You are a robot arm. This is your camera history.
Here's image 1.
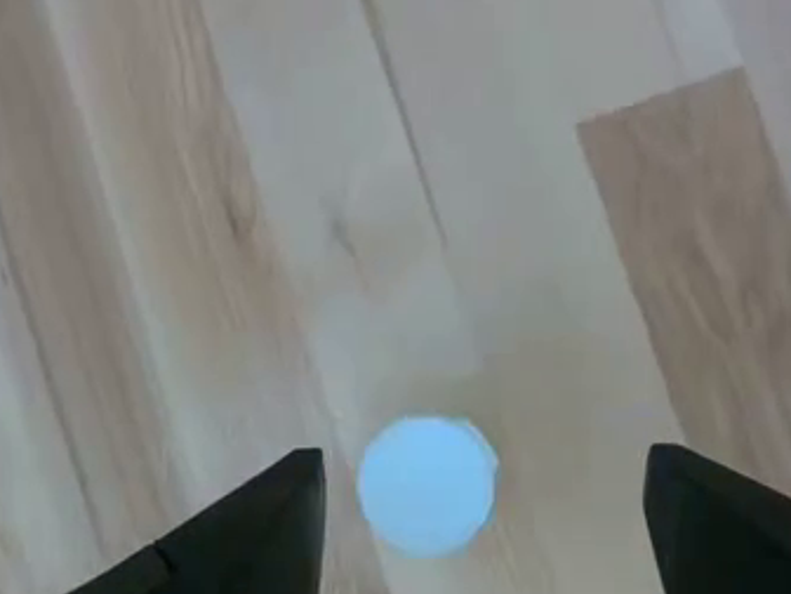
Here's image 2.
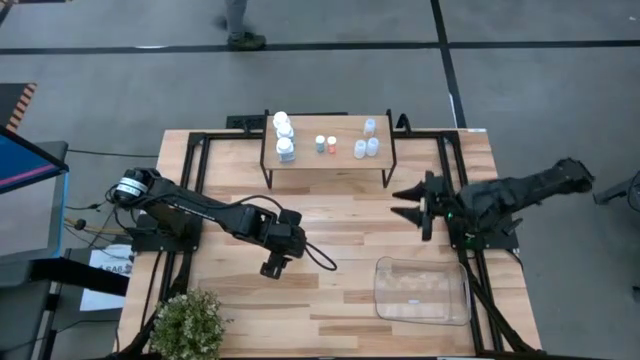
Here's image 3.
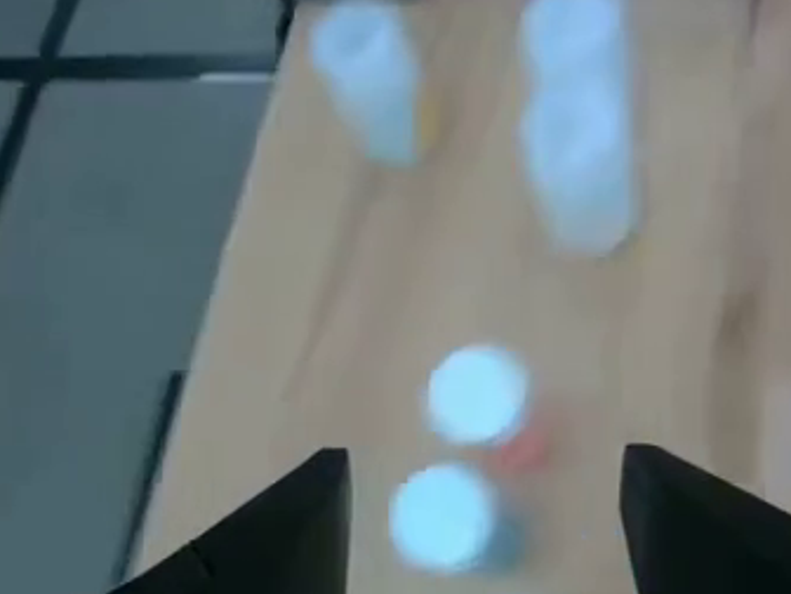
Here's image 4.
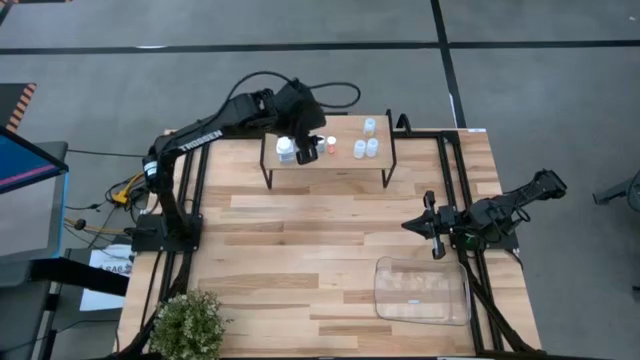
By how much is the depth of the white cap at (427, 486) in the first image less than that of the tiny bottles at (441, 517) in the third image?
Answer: 4.5 centimetres
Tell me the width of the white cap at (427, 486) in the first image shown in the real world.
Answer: About 2.6 centimetres
